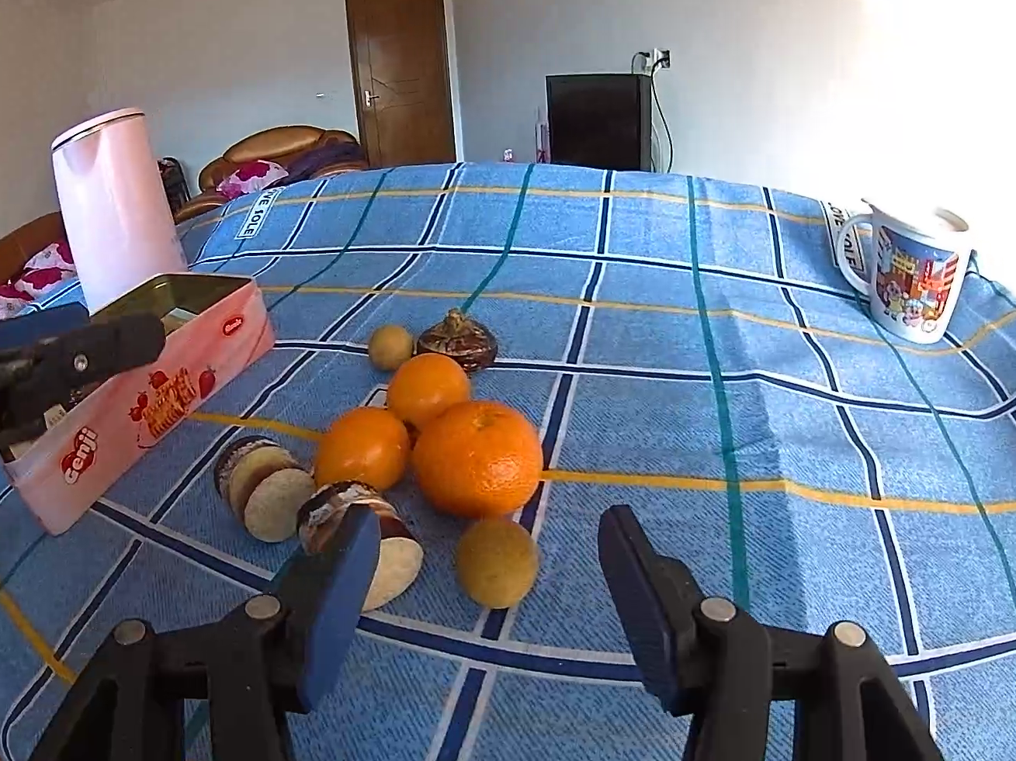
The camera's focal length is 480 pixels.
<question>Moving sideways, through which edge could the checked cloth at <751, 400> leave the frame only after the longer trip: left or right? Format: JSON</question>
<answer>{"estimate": "left"}</answer>
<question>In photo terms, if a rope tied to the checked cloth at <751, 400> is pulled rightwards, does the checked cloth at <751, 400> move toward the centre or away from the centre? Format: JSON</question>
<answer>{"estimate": "away from the centre"}</answer>
